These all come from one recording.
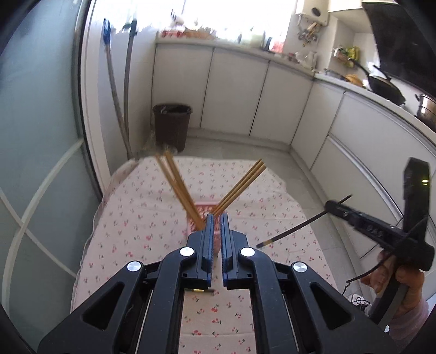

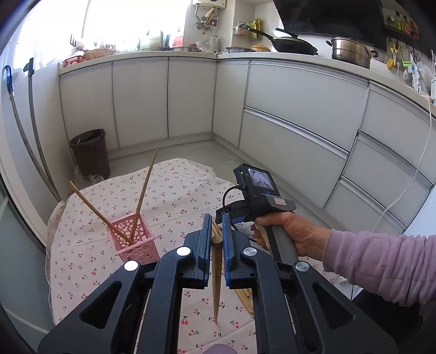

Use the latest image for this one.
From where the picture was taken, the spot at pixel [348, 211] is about 599 millimetres away.
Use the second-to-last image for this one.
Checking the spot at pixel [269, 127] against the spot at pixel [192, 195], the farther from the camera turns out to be the spot at pixel [269, 127].
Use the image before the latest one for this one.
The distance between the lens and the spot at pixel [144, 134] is 1077 millimetres.
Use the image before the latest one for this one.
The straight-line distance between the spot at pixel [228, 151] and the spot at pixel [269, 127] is 405 millimetres.
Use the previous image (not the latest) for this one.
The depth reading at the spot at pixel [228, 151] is 1257 millimetres.
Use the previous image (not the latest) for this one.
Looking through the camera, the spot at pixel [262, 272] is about 65 millimetres away.
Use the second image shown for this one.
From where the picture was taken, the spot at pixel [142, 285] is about 57 millimetres away.
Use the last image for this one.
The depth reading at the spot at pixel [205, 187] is 520 millimetres.
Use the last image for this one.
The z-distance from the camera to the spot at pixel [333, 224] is 689 millimetres.
